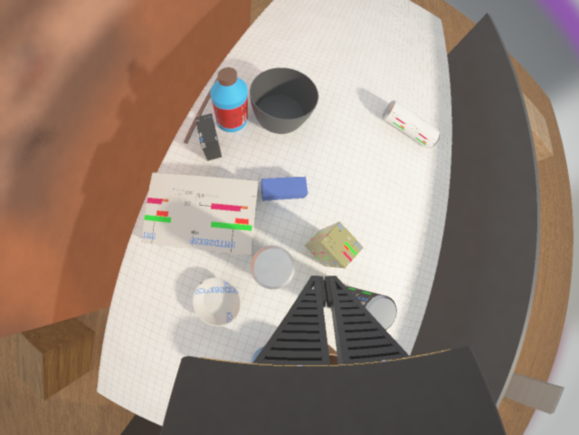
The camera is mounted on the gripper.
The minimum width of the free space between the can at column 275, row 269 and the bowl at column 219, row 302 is 0.037 meters.
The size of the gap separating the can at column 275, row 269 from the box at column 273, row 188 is 0.084 meters.
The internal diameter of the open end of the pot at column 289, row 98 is 0.119 meters.
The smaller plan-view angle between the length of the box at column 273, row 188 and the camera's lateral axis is 6 degrees.
